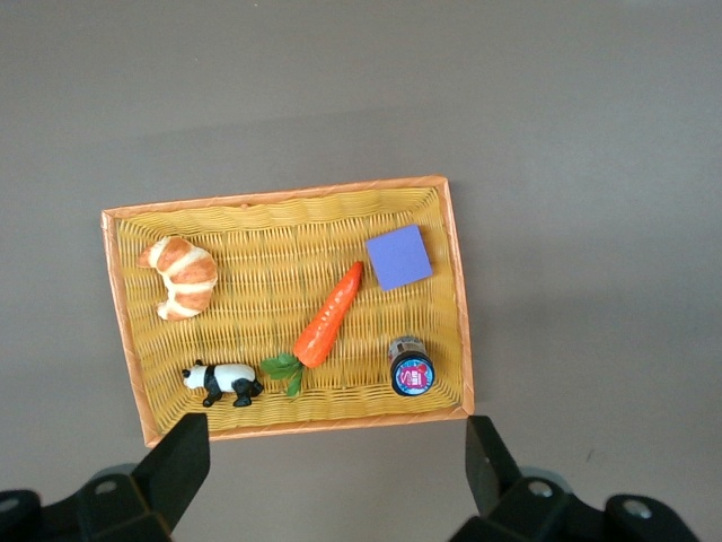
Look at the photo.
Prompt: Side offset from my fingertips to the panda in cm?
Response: left by 15.1 cm

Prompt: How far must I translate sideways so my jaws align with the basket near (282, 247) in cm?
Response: left by 9.4 cm

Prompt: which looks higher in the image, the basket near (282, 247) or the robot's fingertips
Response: the basket near (282, 247)

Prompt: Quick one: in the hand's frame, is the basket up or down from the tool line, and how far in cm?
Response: up by 6.3 cm

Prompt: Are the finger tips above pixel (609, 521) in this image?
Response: yes

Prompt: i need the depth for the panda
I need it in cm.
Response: about 53.7 cm

